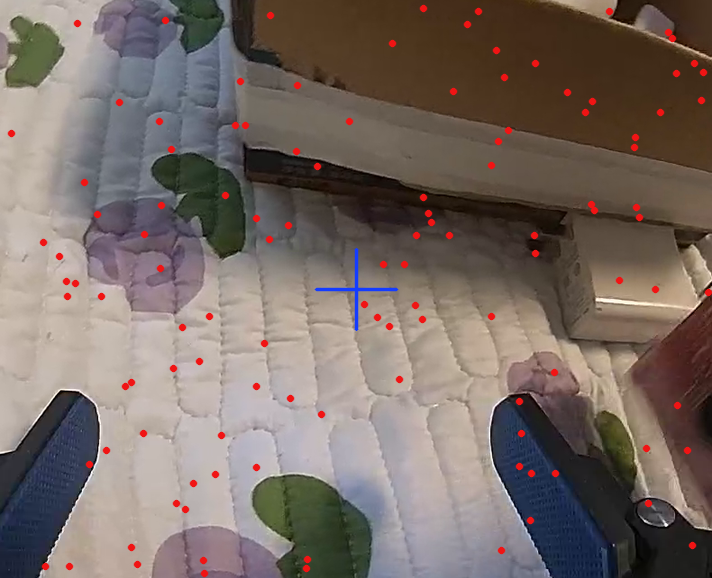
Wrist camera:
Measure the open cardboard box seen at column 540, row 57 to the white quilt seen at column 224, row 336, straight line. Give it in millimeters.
roughly 123 millimeters

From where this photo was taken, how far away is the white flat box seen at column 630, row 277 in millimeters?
roughly 195 millimeters

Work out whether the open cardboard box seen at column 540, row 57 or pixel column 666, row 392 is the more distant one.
pixel column 666, row 392

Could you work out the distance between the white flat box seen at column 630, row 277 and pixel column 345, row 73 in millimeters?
roughly 132 millimeters

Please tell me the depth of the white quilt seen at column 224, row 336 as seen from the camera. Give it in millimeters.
roughly 170 millimeters

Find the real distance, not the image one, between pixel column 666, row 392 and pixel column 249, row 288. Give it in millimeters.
roughly 143 millimeters

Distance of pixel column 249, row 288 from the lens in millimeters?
roughly 181 millimeters

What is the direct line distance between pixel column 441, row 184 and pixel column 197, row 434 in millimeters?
roughly 114 millimeters

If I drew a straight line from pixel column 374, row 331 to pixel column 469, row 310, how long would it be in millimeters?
roughly 37 millimeters

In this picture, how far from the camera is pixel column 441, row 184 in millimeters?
roughly 188 millimeters

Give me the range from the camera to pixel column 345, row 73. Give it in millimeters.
roughly 142 millimeters

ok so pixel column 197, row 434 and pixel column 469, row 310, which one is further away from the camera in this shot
pixel column 469, row 310

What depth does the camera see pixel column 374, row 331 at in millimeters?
roughly 184 millimeters

